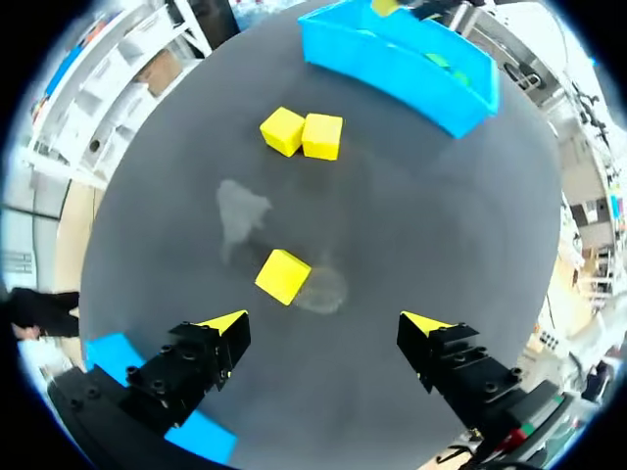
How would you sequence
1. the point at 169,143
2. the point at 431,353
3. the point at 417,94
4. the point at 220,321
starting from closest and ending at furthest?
the point at 431,353
the point at 220,321
the point at 417,94
the point at 169,143

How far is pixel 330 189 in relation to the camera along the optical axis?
0.18 m

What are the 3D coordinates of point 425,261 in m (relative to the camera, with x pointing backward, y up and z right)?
(-0.177, -0.021, 0.096)

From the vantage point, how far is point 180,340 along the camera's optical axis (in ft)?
0.21

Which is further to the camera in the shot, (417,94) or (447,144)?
(447,144)

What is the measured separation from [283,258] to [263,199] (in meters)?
0.07

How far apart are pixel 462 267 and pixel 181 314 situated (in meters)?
0.30

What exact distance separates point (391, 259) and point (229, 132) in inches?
8.32

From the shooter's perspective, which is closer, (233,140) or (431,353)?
(431,353)

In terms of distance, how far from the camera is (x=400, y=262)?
17.6cm

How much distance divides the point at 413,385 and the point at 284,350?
14.4cm

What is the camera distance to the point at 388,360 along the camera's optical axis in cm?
16.8

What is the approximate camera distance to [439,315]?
0.564 feet

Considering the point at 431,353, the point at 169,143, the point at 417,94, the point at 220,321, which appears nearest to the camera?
the point at 431,353

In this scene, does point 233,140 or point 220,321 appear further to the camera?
point 233,140

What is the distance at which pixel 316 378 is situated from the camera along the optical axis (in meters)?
0.17

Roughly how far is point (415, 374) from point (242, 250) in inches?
8.46

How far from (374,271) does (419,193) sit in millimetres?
89

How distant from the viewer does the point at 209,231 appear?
176 millimetres

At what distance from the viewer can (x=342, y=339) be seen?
0.555 feet

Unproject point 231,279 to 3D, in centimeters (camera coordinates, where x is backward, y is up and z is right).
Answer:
(-17.3, -3.7, -8.3)

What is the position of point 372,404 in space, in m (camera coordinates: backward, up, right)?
(-0.162, -0.176, 0.053)

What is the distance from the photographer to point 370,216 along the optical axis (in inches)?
7.08
